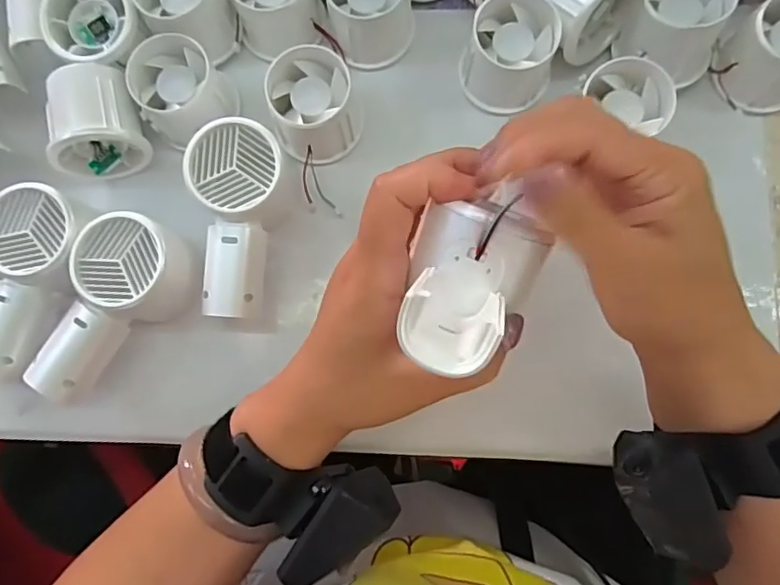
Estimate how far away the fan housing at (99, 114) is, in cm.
35.8
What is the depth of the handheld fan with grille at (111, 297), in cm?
33.7
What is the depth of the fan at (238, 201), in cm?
34.6
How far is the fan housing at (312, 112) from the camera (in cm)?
35.9
